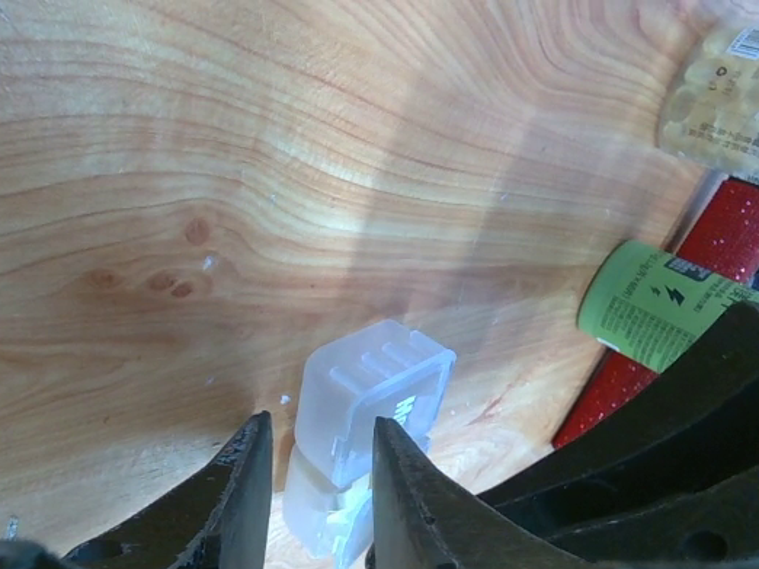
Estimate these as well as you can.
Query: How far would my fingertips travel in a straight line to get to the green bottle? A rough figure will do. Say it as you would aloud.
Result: nineteen centimetres
